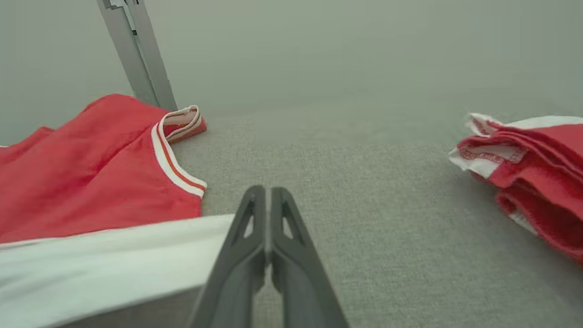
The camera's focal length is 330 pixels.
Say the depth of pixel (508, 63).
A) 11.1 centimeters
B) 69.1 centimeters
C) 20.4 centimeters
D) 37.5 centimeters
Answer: B
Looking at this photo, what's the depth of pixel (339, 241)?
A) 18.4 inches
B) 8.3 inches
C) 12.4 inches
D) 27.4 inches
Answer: B
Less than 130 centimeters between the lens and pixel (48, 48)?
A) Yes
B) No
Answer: A
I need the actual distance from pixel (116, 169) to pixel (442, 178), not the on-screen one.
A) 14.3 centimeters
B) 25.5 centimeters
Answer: B
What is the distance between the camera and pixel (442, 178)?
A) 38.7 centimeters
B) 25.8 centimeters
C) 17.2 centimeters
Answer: B
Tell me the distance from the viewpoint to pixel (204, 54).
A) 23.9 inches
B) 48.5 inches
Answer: A
